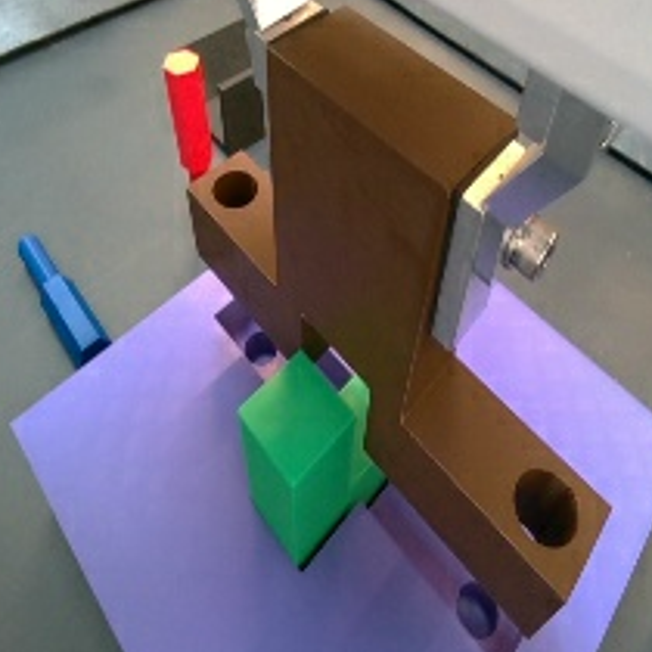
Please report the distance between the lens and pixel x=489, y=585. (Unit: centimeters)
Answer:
16.3 centimeters.
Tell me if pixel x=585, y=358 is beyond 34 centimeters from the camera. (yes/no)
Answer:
No.
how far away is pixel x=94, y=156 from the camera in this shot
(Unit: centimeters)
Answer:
41.2 centimeters.
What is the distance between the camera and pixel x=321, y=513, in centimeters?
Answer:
19.1 centimeters.
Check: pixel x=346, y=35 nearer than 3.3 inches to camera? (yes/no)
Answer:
No.
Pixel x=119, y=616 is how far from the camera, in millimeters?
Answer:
189 millimeters.
